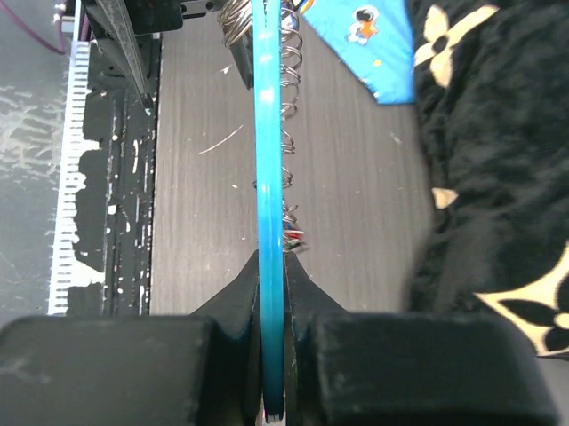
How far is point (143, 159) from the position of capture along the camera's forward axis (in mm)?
510

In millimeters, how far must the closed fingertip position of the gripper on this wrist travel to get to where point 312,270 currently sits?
373

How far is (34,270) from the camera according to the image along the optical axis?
0.466 metres

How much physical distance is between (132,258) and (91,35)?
353mm

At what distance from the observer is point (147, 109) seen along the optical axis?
1.716 ft

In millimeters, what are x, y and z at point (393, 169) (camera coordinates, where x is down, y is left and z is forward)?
(-75, -181, 556)

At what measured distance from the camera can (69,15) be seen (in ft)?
1.748

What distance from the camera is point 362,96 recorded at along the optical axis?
571mm

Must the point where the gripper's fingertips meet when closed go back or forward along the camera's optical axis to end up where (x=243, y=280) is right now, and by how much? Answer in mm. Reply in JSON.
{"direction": "back", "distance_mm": 41}

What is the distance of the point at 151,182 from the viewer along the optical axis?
1.661 feet

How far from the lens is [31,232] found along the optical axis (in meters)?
0.473

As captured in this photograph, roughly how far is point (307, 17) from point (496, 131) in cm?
35.4

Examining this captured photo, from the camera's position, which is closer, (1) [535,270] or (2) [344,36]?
(1) [535,270]

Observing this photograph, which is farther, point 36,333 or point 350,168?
point 350,168

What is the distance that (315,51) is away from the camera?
0.575 m

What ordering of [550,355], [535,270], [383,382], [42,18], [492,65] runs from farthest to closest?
[42,18] → [492,65] → [550,355] → [535,270] → [383,382]

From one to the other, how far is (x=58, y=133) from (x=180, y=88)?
0.187 m

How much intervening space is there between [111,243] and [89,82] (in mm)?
246

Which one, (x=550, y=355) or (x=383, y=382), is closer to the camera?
(x=383, y=382)

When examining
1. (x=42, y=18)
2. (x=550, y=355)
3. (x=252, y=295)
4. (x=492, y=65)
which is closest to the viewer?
(x=252, y=295)

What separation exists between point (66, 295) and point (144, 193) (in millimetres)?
171

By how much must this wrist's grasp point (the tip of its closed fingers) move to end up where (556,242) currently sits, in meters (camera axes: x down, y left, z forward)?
(0.010, -0.298, 0.219)

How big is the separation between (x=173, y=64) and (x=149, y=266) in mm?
313

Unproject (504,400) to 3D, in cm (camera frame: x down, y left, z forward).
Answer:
(1.6, -1.9, 3.0)

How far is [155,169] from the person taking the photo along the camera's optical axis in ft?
1.681

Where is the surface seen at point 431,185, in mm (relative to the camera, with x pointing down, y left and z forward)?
(-51, -244, 559)

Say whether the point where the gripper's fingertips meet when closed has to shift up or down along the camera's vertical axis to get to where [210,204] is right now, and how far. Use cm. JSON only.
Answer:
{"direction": "up", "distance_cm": 3.6}
